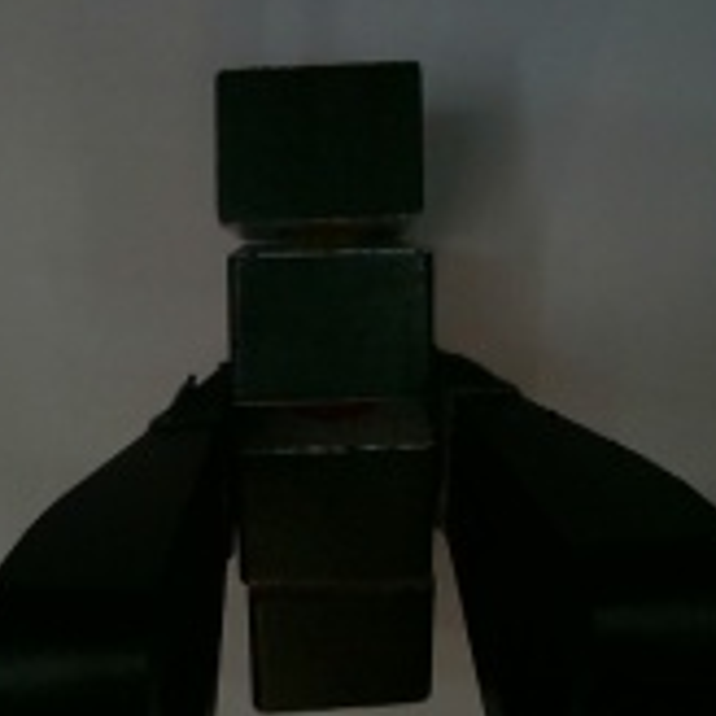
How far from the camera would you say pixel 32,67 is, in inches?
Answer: Around 6.3 in
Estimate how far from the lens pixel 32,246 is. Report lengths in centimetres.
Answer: Around 17.6 cm
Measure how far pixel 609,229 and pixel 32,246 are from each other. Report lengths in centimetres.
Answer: Around 14.5 cm
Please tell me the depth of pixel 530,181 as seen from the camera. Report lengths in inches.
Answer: Around 6.1 in
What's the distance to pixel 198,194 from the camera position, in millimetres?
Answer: Around 164 mm
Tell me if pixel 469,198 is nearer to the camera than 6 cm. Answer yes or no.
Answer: No
